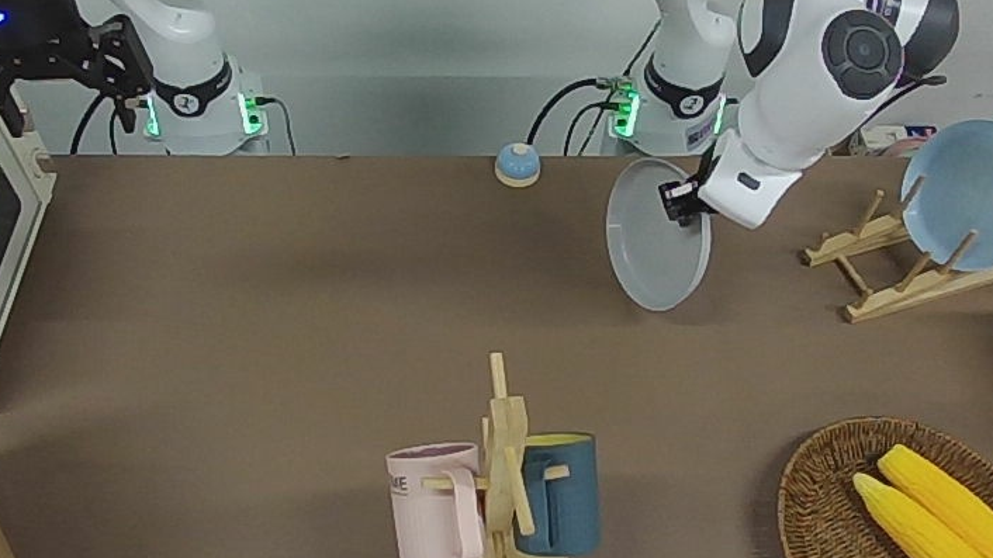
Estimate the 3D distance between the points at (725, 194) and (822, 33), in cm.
16.7
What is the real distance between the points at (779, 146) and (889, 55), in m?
0.12
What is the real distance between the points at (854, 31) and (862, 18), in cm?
1.4
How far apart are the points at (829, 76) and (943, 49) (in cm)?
15.2
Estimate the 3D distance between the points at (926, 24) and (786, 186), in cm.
17.4
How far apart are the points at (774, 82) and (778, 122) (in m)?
0.04
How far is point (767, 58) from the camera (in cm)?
75.3
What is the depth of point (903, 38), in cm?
74.8
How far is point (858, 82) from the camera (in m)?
0.68
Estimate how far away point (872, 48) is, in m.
0.68
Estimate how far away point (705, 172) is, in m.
0.88
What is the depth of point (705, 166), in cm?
88.4
